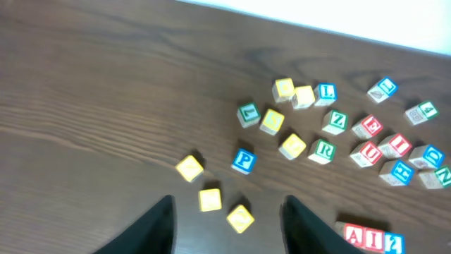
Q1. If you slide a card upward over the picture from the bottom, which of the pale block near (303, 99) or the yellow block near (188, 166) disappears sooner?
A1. the yellow block

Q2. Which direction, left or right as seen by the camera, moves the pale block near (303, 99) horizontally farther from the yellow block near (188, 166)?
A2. right

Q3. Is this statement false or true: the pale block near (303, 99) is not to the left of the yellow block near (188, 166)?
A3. true

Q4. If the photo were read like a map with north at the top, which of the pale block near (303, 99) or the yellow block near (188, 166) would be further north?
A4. the pale block

